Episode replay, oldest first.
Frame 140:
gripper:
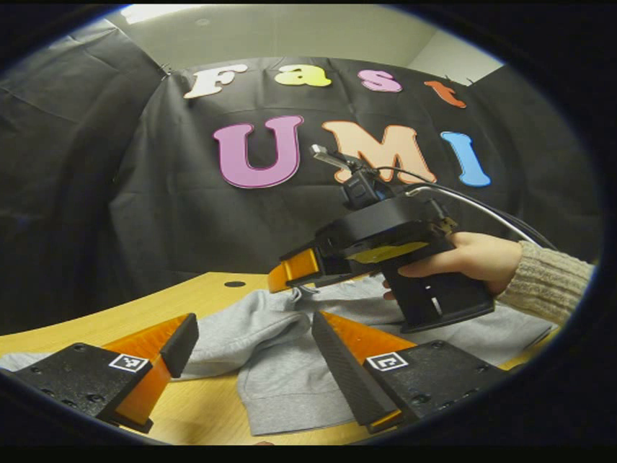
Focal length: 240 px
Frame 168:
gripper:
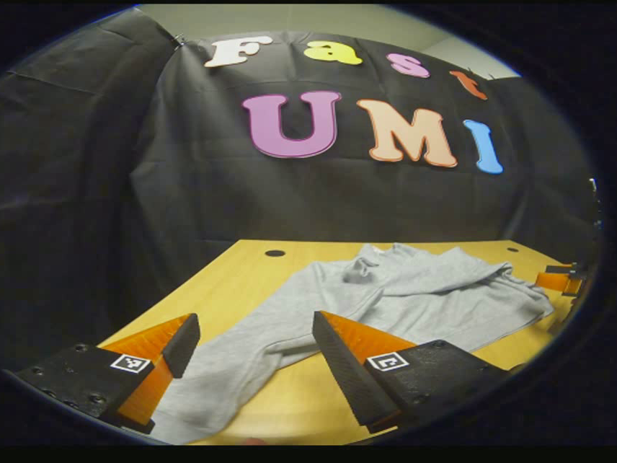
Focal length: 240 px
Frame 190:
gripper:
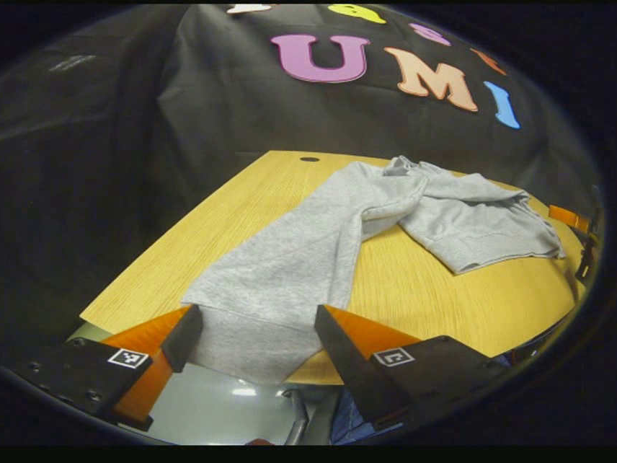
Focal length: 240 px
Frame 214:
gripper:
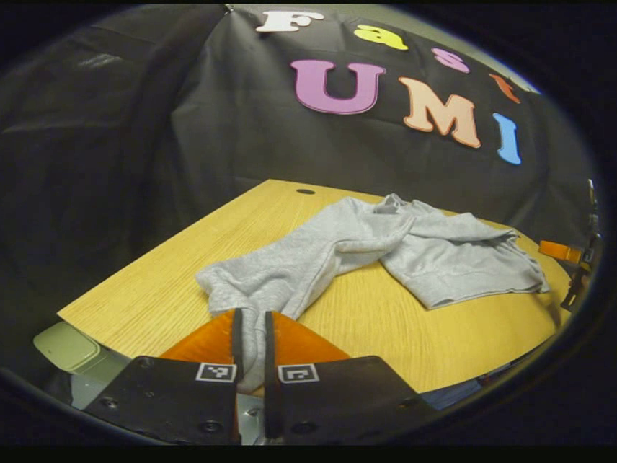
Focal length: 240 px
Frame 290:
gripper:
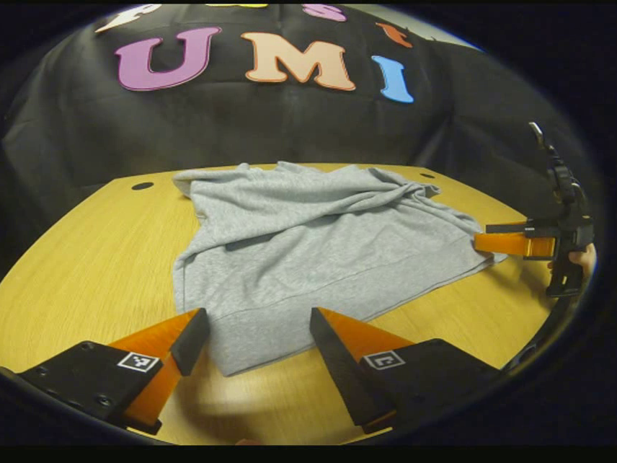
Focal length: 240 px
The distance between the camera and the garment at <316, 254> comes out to 0.24 metres.
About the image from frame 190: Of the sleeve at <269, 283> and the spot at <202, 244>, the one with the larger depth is the spot at <202, 244>.
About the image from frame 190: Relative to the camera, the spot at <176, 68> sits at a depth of 0.54 metres.
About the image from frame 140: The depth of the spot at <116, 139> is 0.63 metres.
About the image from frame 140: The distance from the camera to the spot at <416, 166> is 0.80 metres.
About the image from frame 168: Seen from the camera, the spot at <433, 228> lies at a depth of 0.80 metres.
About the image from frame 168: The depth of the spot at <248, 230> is 0.79 metres.
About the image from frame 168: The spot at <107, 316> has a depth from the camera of 0.53 metres.
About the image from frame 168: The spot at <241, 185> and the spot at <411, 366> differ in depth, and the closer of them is the spot at <411, 366>.
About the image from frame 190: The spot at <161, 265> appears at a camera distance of 0.20 metres.
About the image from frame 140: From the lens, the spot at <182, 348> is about 0.10 metres away.
